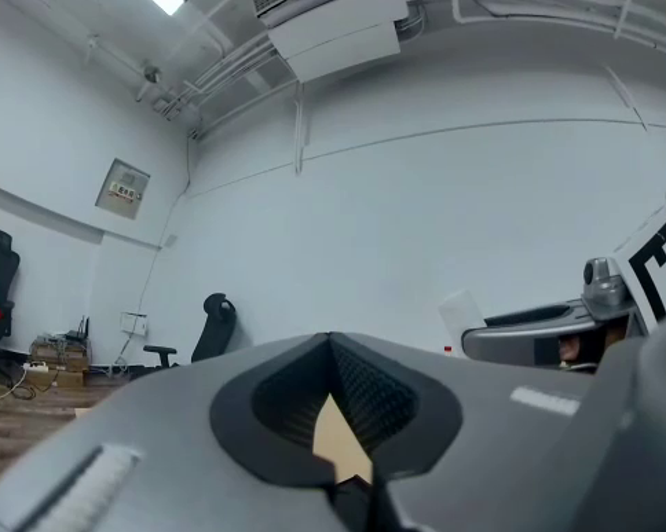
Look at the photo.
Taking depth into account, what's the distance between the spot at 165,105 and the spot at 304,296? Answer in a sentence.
Between the spot at 165,105 and the spot at 304,296, the distance is 2.96 m.
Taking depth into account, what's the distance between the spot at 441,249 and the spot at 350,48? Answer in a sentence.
Between the spot at 441,249 and the spot at 350,48, the distance is 1.69 m.
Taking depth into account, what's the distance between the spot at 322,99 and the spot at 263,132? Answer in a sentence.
Between the spot at 322,99 and the spot at 263,132, the distance is 0.72 m.
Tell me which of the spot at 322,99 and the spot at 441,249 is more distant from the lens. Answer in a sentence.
Out of the spot at 322,99 and the spot at 441,249, the one further from the camera is the spot at 322,99.
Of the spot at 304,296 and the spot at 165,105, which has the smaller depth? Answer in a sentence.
For the spot at 304,296 versus the spot at 165,105, closer to the camera is the spot at 304,296.
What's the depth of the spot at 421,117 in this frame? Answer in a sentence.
The distance between the camera and the spot at 421,117 comes out to 1.17 m.
